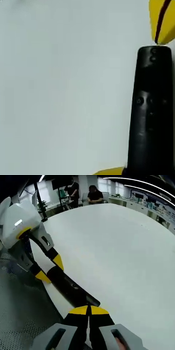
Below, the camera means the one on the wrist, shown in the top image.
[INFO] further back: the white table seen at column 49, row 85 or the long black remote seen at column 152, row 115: the white table
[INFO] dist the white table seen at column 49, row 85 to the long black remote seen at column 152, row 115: 0.140 metres
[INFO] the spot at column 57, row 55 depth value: 0.228 metres
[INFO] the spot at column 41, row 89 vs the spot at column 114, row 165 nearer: the spot at column 114, row 165
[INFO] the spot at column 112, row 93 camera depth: 0.162 metres
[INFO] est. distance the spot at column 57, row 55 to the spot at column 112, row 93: 0.111 metres
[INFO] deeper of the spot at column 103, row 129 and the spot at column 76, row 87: the spot at column 76, row 87
